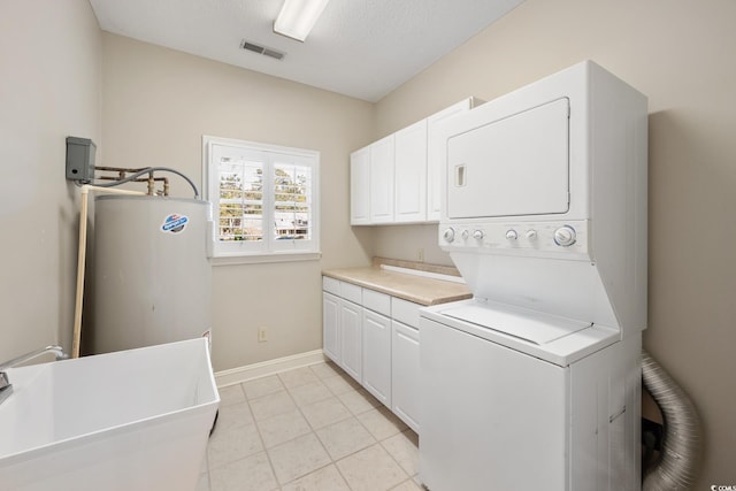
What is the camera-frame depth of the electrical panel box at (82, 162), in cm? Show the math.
Edge pixels: (80, 137), (80, 183)
True size across the view ≈ 24.2 cm
Apparent size = 183 - 137 = 46 px
Focal length ≈ 300 px
Distance = focal length × true size / apparent size = 300 × 24.2 / 46 = 157.8 cm
